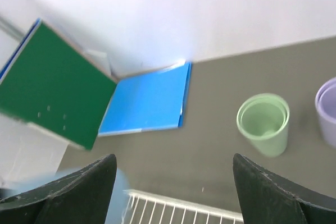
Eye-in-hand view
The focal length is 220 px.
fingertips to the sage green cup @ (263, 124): 37.0 cm
